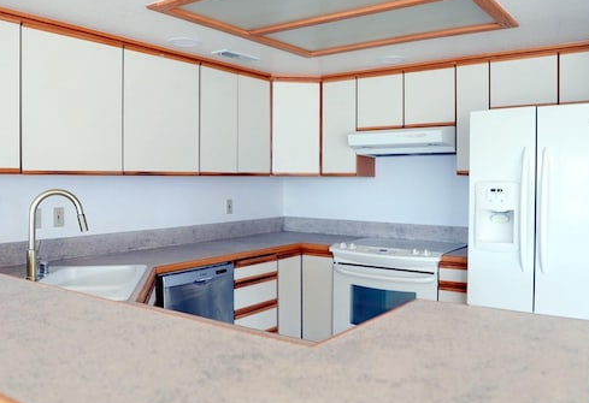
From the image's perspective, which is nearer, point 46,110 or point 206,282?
point 46,110

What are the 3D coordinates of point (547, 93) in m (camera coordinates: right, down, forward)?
(1.47, -0.63, 3.17)

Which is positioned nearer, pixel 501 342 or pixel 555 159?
pixel 501 342

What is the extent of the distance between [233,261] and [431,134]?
1.47m

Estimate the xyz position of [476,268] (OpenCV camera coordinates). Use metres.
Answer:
(1.01, 0.37, 3.00)

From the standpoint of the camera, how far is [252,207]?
4.26m

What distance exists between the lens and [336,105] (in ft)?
12.9

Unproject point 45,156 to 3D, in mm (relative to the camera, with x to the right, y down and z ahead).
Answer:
(-1199, -214, 2498)

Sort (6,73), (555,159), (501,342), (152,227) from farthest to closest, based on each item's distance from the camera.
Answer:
(152,227)
(555,159)
(6,73)
(501,342)

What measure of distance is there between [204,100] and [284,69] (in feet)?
2.28

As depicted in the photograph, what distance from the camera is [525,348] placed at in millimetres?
843

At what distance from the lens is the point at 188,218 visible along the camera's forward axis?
3677 mm

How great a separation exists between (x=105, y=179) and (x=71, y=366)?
256cm

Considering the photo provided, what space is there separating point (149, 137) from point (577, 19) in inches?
89.9

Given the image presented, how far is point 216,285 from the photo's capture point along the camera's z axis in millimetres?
3080

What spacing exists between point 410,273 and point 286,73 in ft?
5.65

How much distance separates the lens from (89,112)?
2.69m

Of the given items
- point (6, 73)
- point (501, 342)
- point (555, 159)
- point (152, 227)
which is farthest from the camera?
point (152, 227)

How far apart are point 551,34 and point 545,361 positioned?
2.55 metres

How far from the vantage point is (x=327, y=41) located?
9.77 ft

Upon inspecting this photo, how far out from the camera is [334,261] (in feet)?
11.9

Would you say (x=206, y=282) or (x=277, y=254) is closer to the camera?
(x=206, y=282)

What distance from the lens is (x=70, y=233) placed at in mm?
2906
